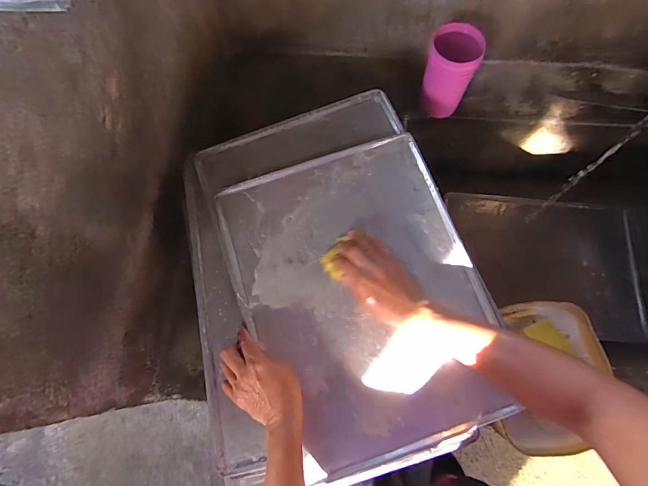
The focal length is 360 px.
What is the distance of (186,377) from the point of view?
0.581 meters

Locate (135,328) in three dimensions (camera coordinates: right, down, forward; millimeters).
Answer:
(-270, 123, 529)

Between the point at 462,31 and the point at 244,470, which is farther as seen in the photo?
the point at 462,31

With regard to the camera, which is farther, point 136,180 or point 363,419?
point 136,180

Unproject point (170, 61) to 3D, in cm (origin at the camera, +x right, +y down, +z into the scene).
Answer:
(-23.4, -27.8, 57.7)

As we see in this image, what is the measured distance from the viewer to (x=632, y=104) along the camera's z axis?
654 mm

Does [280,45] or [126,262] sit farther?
[280,45]

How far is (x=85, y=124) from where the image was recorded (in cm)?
41.6

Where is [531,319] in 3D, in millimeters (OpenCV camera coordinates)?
(323, 119, 535)

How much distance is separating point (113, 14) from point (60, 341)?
0.380 meters

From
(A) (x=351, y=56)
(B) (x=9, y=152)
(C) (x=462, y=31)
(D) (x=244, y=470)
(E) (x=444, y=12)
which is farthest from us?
(A) (x=351, y=56)

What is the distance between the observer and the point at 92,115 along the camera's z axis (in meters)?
0.424

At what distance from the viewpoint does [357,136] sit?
57.4 centimetres

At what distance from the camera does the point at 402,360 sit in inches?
18.40

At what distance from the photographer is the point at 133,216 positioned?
516mm

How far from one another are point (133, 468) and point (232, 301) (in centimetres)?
105.7

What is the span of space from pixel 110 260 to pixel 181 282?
165 millimetres

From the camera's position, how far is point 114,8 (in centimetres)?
45.0

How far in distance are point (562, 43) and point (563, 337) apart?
0.555 metres

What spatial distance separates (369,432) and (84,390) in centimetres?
34.9

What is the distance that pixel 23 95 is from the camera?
340 mm

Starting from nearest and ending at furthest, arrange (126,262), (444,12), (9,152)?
(9,152), (126,262), (444,12)

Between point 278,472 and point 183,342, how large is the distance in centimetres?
29.7
